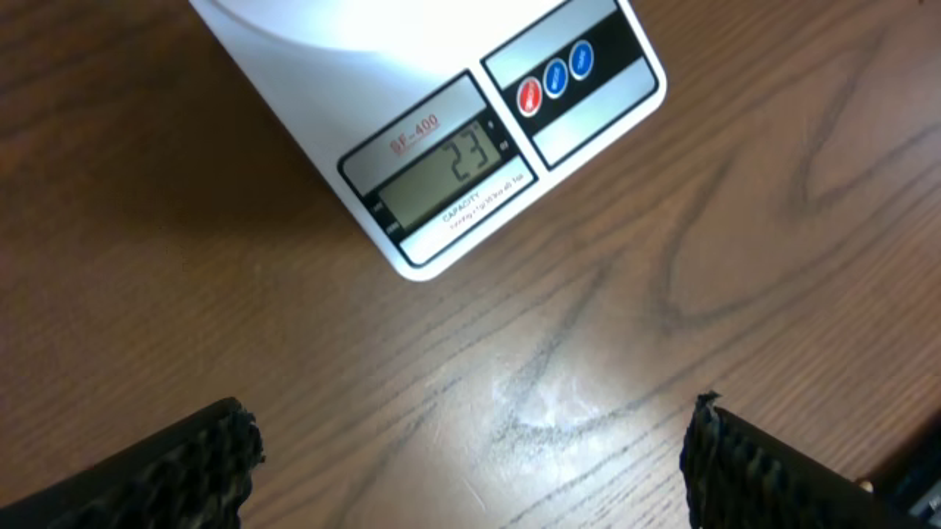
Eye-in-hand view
What lateral and vertical jog brings the TCP onto the line toward the scale seen at (x=449, y=102)? Tell me briefly. Answer: Shift it 0 in left and 2 in up.
how far in front of the tool tip is the scale seen at (x=449, y=102), along the approach
Tell me briefly. Answer: About 5 in along the axis.
